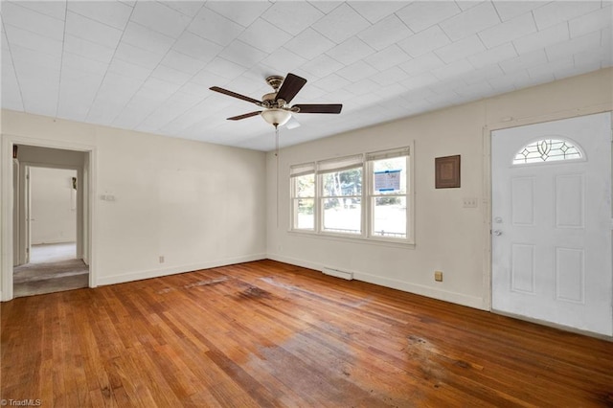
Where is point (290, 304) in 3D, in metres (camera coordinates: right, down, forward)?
(-0.21, 1.34, 3.68)

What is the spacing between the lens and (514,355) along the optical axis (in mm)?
2395

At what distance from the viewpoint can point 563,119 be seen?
2932 mm

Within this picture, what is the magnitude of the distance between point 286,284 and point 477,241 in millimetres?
2840

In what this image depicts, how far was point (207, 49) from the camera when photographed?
2.33m

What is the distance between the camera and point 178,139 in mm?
5367

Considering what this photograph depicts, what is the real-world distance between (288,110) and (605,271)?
349 centimetres

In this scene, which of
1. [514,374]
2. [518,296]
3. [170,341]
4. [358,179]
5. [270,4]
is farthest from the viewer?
[358,179]

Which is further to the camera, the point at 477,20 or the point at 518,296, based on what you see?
the point at 518,296

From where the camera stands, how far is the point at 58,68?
263cm

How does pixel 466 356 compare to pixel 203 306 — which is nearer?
pixel 466 356

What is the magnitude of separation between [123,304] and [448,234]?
449 centimetres

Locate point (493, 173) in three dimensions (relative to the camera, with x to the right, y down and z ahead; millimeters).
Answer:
(2295, -370, 3377)

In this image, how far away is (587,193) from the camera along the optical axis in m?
2.79

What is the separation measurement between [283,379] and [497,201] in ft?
10.2

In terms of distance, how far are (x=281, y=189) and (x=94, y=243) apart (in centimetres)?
360

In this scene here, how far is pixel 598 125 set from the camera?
2752 mm

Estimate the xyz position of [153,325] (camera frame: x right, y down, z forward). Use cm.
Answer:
(-168, 134, 304)

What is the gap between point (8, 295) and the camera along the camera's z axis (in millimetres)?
3770

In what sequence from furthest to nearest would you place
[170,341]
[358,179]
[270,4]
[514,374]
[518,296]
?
[358,179] > [518,296] > [170,341] > [514,374] > [270,4]

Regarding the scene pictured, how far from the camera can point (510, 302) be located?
10.6ft

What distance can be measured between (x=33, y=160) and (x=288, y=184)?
17.4 ft

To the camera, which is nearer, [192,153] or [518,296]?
[518,296]
